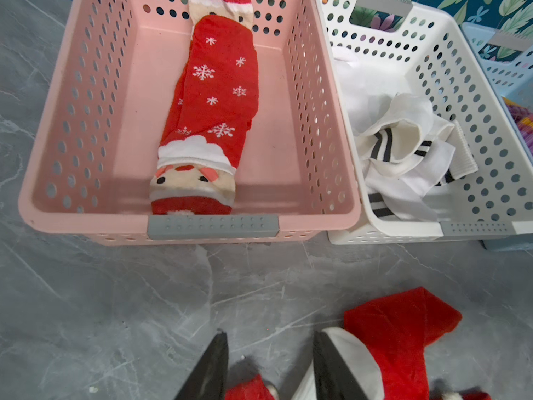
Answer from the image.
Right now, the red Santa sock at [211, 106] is 23.0cm from the gripper tips.
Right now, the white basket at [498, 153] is 32.9cm from the gripper tips.
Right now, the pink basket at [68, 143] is 18.3cm from the gripper tips.
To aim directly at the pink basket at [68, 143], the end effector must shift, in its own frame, up.
